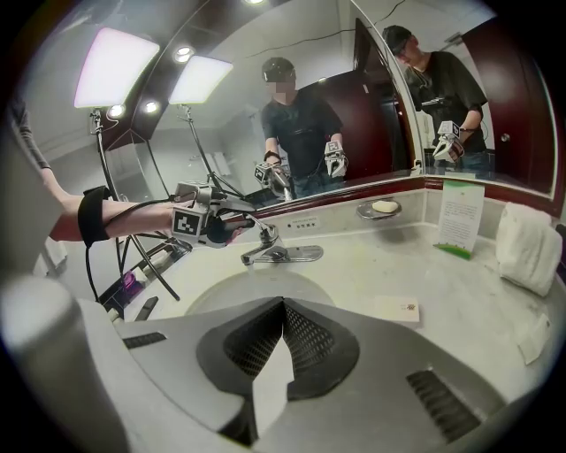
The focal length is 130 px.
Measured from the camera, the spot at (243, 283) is 0.356 meters away.
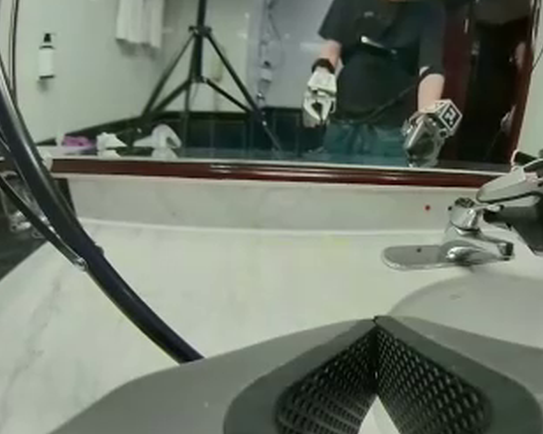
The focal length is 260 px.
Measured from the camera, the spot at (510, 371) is 0.049 meters away.
